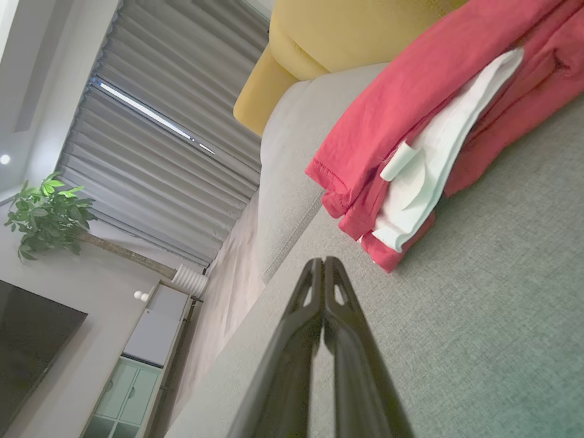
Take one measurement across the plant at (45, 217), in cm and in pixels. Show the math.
Real size ≈ 76.3 cm
Endpoints: (6, 225), (89, 209)
Apparent size = √((89 − 6)² + (225 − 209)²) = 85 px
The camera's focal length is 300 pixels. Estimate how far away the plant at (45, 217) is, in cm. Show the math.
Depth = focal length × real size ÷ apparent size = 300 × 76.3 ÷ 85 = 269.3 cm
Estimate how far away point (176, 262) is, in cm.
384.9
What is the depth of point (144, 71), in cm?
309.3
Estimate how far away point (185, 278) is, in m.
3.334
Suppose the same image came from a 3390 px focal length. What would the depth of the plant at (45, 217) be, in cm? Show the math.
Depth = focal length × real size ÷ apparent size = 3390 × 76.3 ÷ 85 = 3043.0 cm
